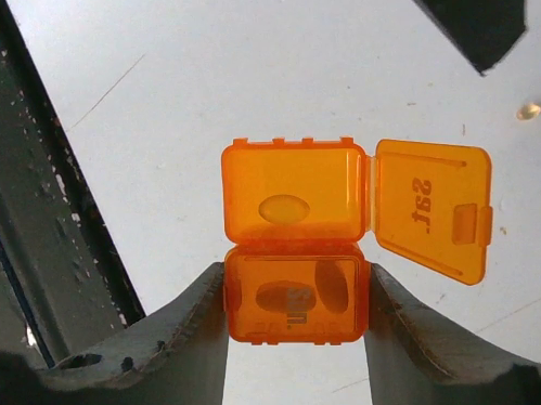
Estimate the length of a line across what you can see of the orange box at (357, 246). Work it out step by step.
Actual size ≈ 5.4 cm
Opposite edges: (356, 144), (358, 337)
Size in pixels = √((358 − 356)² + (337 − 144)²) = 193 px
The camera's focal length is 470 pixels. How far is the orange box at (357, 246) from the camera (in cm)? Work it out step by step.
Depth = focal length × actual size ÷ size in pixels = 470 × 5.4 ÷ 193 = 13.2 cm
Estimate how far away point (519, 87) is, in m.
0.30
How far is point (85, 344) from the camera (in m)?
0.31
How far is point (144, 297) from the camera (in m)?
0.31
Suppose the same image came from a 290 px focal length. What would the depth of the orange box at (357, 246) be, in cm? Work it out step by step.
Depth = focal length × actual size ÷ size in pixels = 290 × 5.4 ÷ 193 = 8.1 cm
